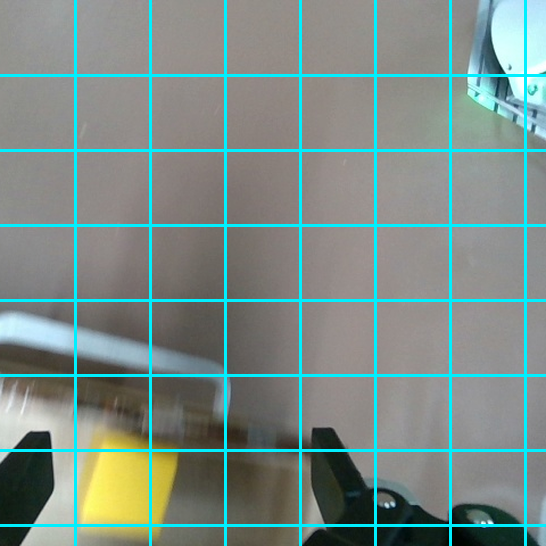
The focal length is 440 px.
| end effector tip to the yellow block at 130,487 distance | 14.6 cm |
